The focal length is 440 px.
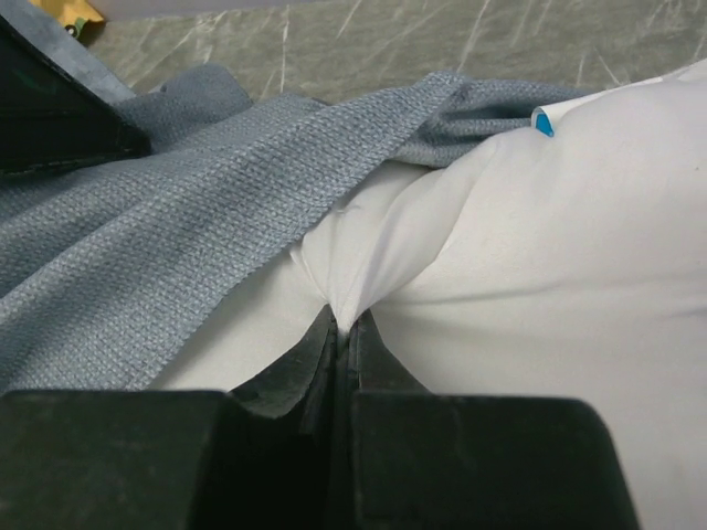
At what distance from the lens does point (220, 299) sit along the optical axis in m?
0.16

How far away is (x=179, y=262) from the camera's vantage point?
0.17m

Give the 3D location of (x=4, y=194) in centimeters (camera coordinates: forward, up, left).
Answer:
(19.2, 3.0, 16.0)

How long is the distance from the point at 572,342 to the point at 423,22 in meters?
0.43

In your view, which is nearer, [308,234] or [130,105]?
[308,234]

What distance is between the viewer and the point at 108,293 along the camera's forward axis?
0.17 metres

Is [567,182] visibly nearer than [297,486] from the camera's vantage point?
No

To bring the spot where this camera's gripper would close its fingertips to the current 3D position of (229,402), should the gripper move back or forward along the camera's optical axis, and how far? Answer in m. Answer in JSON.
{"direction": "back", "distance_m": 0.112}

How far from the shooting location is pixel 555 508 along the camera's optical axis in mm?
29

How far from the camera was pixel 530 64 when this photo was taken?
424 mm

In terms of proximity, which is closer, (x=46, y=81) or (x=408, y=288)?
(x=408, y=288)

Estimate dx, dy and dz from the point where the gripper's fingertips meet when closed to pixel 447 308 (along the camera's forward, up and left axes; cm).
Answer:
(0.6, 0.2, -3.6)

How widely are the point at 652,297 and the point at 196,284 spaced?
0.540ft

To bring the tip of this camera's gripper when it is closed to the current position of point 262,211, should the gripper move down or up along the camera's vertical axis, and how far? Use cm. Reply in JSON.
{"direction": "up", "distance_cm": 3.8}

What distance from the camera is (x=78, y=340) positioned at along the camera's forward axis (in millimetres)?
170

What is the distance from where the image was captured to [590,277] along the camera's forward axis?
0.15 meters

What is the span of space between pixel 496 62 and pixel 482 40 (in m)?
0.03

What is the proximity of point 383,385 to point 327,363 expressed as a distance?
19 millimetres

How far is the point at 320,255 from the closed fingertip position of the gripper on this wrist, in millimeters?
25

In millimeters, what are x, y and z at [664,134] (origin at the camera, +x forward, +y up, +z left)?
(160, 48, -113)

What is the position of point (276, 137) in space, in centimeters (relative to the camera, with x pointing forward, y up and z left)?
(16.1, 4.7, 3.2)

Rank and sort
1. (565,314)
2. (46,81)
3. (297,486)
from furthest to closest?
(46,81)
(565,314)
(297,486)

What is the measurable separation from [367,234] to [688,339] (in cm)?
11.6

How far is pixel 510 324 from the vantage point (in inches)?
6.00

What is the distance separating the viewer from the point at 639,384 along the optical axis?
146 millimetres

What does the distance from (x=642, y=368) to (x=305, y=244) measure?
0.12 meters

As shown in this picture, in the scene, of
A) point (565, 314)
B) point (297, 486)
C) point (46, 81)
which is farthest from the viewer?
point (46, 81)
